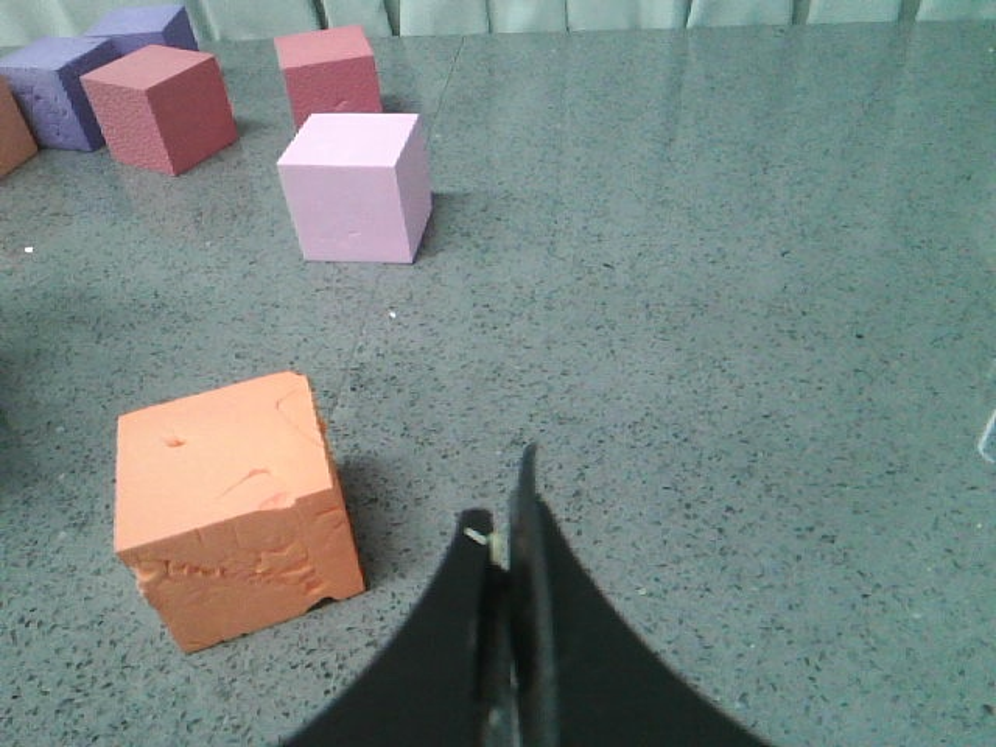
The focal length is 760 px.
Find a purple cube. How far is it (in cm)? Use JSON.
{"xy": [63, 86], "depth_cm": 52.0}
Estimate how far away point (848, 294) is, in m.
0.38
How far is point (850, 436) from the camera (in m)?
0.32
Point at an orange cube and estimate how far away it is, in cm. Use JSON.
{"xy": [235, 505], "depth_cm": 23.1}
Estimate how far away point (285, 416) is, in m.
0.26
